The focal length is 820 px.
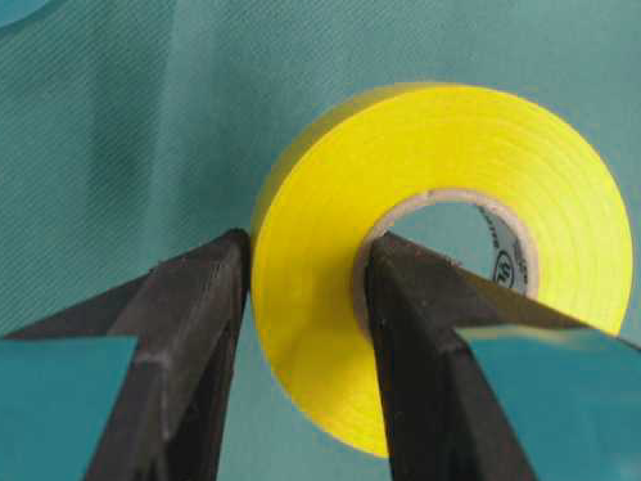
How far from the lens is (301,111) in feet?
0.732

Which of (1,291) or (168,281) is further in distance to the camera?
(1,291)

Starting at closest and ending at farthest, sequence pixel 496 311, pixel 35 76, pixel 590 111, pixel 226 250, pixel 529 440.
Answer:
pixel 529 440, pixel 496 311, pixel 226 250, pixel 35 76, pixel 590 111

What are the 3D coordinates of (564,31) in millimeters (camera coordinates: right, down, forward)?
(71, -61, 241)

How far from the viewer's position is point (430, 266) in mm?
123

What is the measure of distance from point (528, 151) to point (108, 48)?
115mm

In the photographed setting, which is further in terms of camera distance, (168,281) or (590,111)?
(590,111)

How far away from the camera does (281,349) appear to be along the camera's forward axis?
14.9 cm

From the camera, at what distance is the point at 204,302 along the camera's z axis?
4.37 inches

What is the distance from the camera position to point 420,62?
23.0 cm

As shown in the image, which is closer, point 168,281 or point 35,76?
point 168,281

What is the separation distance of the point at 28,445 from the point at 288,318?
0.078 m

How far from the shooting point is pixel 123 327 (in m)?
0.100

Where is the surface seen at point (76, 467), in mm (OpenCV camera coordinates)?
(-22, 20, 72)

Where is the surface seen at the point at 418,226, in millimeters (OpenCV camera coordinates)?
(28, -4, 236)

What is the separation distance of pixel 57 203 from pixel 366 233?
0.099 m

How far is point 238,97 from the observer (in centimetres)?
21.8

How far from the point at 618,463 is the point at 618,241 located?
0.086 metres

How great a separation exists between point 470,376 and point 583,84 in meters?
0.184

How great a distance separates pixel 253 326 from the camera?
22.9 centimetres

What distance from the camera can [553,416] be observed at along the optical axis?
0.076 meters

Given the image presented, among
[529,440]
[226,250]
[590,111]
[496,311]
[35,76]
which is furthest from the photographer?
[590,111]

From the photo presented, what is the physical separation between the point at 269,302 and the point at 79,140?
3.51 inches
